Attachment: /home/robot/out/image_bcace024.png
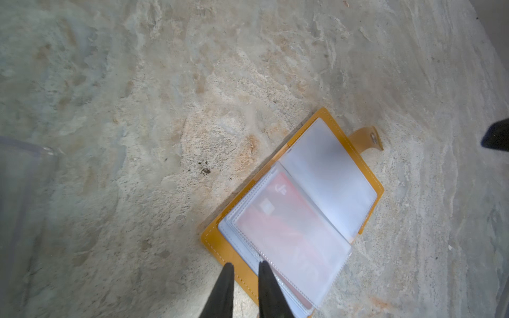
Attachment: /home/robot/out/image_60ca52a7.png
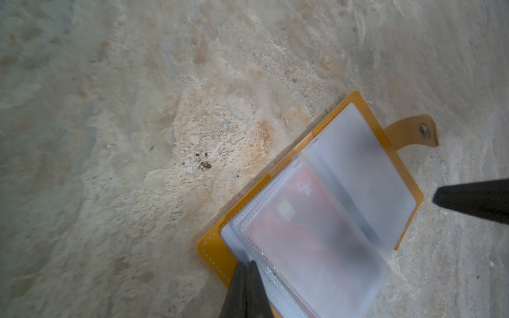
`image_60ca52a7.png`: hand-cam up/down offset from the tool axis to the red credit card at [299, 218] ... Up by 1.6cm
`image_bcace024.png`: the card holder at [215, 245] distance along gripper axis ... 2.8cm
